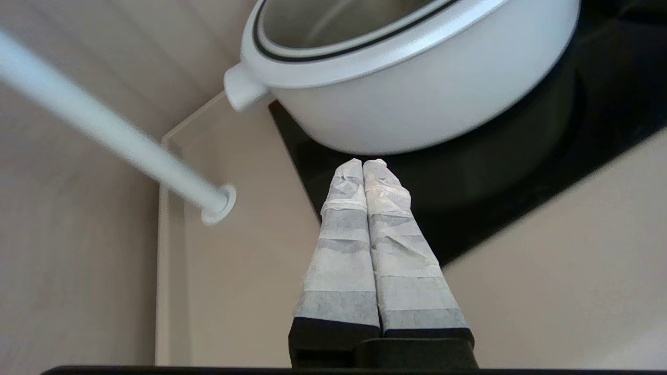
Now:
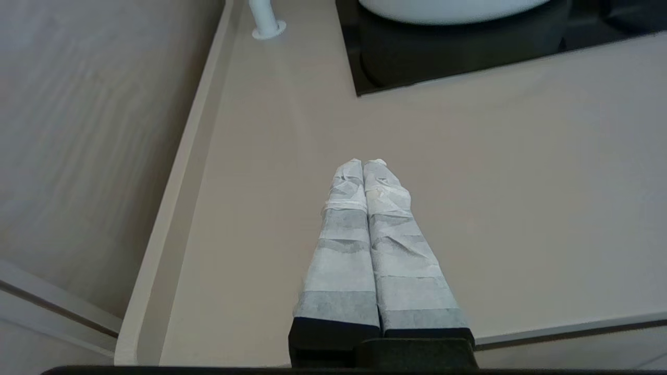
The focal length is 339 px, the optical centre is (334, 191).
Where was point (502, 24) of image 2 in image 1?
[510, 119]
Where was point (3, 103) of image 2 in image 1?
out of view
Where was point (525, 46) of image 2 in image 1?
[562, 153]
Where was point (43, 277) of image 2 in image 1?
out of view
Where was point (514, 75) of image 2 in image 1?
[575, 214]
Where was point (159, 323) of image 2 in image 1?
out of view
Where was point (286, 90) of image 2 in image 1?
[267, 314]
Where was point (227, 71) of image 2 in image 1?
[186, 290]
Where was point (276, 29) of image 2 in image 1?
[227, 203]
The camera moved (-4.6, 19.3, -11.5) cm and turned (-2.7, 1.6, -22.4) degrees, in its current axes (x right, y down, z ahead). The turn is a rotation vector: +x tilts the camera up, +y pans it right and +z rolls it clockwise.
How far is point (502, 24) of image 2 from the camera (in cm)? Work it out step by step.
Match in image 1: (510, 119)
Lens distortion: small
With the camera's turn undone = (510, 119) rotated by (2.7, -1.6, 22.4) degrees = (516, 174)
Disparity in y = 174 − 24 = 150 px
Pixels from centre = 174 − 191 = -17 px
Depth = (focal length × move down − pixels from centre × move ahead) / disparity = (339 × 19.3 − (-17) × (-11.5)) / 150 = (6542.7 − 195.5) / 150 = 6347.2 / 150 = 42.3 cm
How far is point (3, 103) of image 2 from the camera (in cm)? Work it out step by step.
Match in image 1: out of view, so can't triangulate
Depth by eye ≈ 23.4 cm
